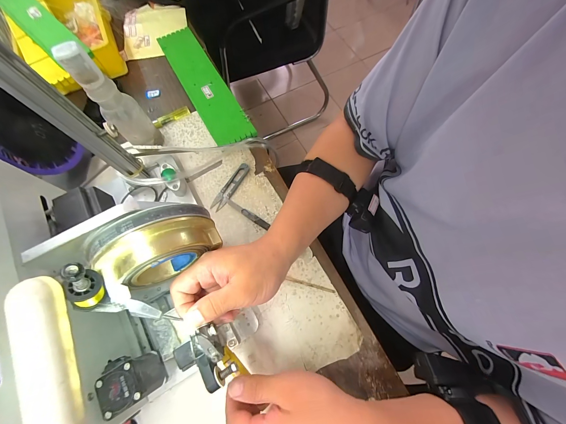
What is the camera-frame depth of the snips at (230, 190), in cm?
44.1
